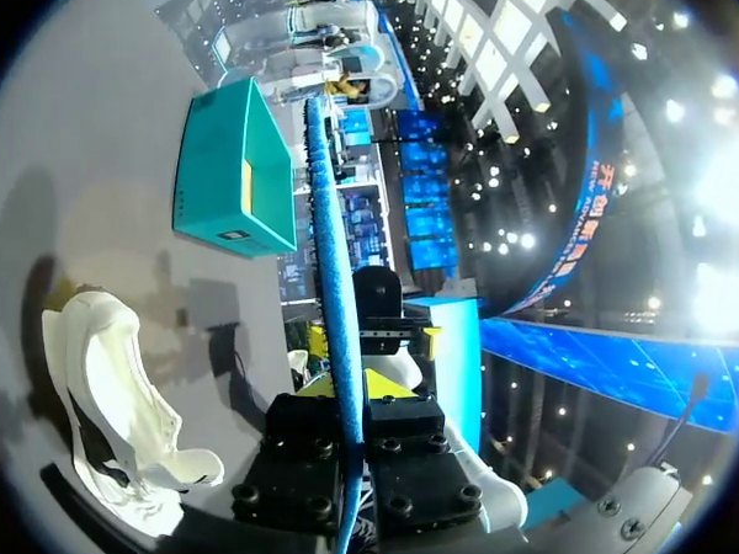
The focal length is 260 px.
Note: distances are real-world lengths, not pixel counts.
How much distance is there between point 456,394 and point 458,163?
6.24m

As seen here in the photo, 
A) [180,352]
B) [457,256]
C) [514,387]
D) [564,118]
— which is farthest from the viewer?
[457,256]

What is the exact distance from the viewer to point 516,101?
12.769 ft

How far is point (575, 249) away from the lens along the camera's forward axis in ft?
10.83

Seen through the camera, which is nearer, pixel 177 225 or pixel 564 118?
pixel 177 225

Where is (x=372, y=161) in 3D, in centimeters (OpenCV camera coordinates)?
(8.5, -306.1, 647.4)

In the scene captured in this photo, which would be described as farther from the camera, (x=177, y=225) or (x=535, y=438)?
(x=535, y=438)

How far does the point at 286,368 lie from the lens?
877 millimetres

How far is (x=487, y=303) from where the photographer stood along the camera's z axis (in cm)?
594.2

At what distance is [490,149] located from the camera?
5206mm

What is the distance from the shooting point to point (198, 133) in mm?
345

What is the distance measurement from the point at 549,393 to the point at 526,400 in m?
0.74

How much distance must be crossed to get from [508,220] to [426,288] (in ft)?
8.88

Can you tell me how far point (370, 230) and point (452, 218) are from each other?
2.27 metres

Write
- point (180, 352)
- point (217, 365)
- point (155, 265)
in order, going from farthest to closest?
1. point (217, 365)
2. point (180, 352)
3. point (155, 265)

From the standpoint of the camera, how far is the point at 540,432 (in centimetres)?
396.0

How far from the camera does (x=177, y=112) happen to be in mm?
308

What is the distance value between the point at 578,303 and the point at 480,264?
2857 millimetres

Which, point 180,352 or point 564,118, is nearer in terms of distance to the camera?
point 180,352

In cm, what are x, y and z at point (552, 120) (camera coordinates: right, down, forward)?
(332.6, -284.4, 320.4)

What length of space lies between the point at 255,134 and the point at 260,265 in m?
0.40

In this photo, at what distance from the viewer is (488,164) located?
17.804 feet

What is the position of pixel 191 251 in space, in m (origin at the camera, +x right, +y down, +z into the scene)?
(-0.326, -0.046, 0.396)
